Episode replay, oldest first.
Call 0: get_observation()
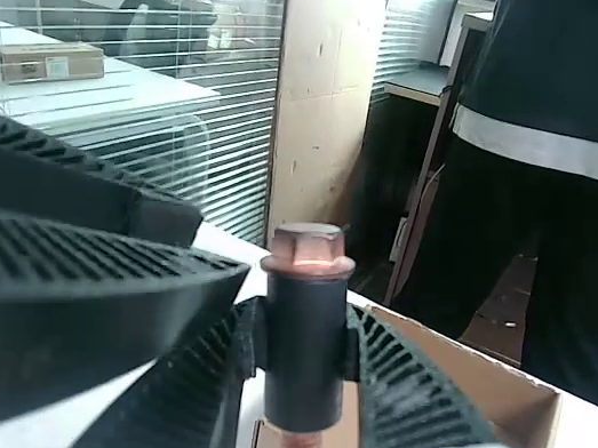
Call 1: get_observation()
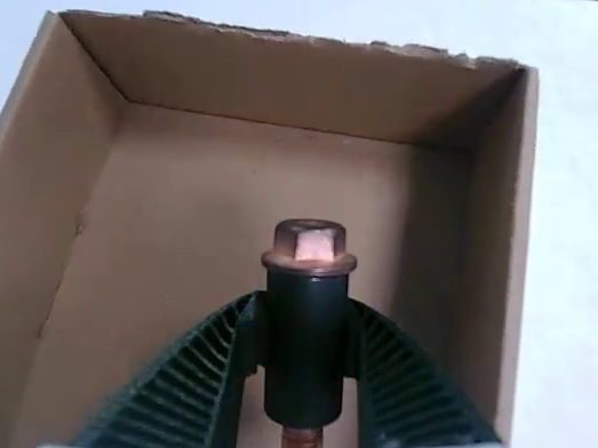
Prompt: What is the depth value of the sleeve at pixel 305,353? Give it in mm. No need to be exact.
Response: 121 millimetres

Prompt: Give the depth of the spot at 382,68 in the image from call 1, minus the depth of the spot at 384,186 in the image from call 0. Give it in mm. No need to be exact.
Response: -1541 millimetres

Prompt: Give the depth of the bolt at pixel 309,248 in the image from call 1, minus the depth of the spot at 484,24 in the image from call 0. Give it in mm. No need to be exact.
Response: -836 millimetres

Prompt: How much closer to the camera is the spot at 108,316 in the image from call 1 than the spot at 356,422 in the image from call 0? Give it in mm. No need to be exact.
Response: 168 millimetres

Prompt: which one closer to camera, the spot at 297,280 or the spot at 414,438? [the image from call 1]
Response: the spot at 414,438

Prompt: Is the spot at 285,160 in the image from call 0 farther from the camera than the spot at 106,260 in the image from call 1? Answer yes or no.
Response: yes

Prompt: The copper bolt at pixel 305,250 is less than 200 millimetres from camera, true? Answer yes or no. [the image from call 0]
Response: yes

